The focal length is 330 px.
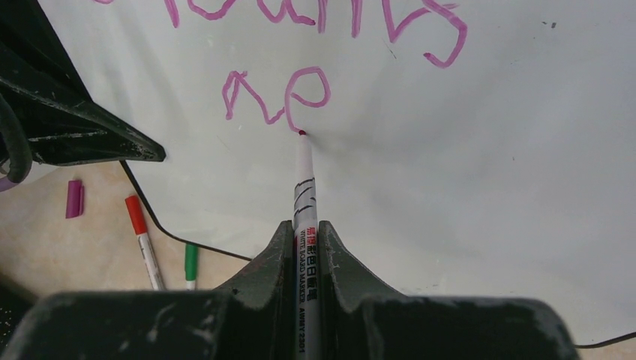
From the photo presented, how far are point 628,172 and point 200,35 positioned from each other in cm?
20.5

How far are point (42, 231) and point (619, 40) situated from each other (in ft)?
1.62

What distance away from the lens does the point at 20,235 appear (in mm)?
361

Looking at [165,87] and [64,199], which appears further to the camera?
[64,199]

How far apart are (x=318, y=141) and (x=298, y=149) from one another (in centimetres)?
1.5

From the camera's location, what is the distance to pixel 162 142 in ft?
0.70

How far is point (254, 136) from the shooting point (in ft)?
0.62

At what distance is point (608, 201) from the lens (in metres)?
0.16

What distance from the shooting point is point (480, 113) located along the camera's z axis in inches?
5.59

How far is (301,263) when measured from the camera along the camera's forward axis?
9.2 cm

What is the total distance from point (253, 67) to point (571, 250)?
22.1cm

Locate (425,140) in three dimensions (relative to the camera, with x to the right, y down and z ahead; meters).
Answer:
(0.054, -0.021, 0.161)

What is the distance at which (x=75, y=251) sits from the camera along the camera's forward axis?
0.36 meters

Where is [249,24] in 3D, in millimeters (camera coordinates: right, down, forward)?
(-29, -66, 135)

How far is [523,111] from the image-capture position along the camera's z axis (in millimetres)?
136

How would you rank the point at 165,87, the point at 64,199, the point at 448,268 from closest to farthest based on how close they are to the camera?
1. the point at 165,87
2. the point at 448,268
3. the point at 64,199

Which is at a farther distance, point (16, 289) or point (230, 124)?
point (16, 289)

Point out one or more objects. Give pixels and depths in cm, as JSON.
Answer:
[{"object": "whiteboard marker", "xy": [304, 176], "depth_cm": 14.9}]
